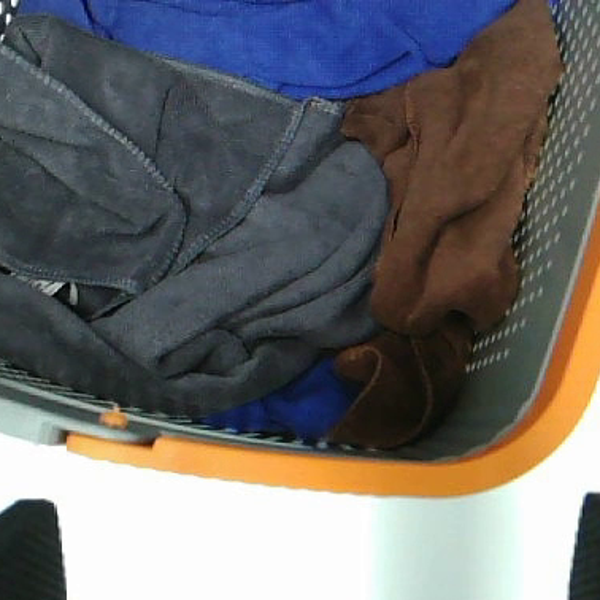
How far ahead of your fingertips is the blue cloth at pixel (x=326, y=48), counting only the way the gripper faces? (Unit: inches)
Approximately 12.8 inches.
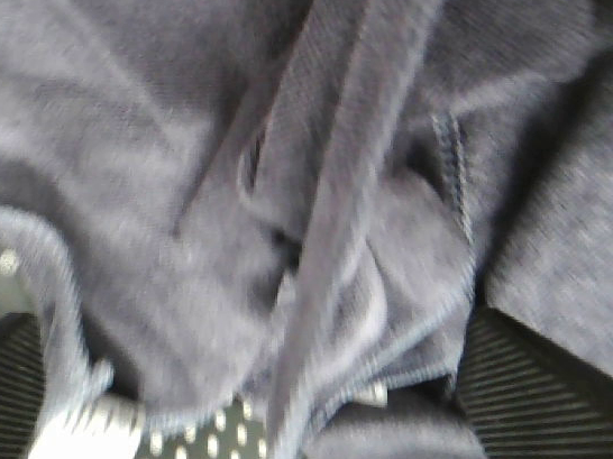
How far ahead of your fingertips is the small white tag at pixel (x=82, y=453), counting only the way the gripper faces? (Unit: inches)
Approximately 0.7 inches.
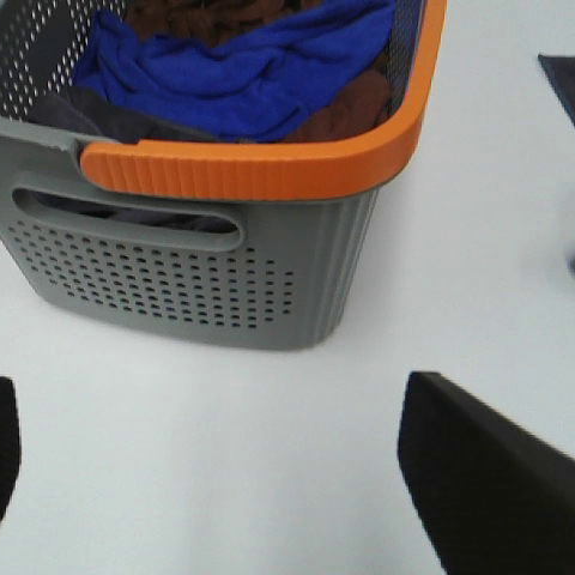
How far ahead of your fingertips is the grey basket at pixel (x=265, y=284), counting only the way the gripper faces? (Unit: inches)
Approximately 7.8 inches.
